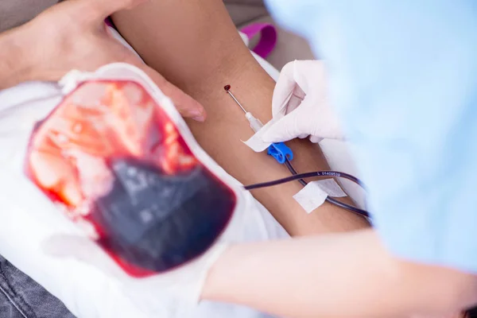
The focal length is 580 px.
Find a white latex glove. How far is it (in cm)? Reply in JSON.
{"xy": [302, 105], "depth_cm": 59.3}
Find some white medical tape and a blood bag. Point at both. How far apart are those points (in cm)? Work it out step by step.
White medical tape: pixel (317, 194), depth: about 59.0 cm
Blood bag: pixel (129, 172), depth: about 46.6 cm
Difference in the image plane: about 17.1 cm
Depth difference = 59.0 - 46.6 = 12.4 cm
Distance = sqrt(difference in the image plane^2 + depth difference^2) = sqrt(17.1^2 + 12.4^2) = 21.1 cm
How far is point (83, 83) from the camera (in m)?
0.50
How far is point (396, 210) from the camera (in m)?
0.40
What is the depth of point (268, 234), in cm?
54.4
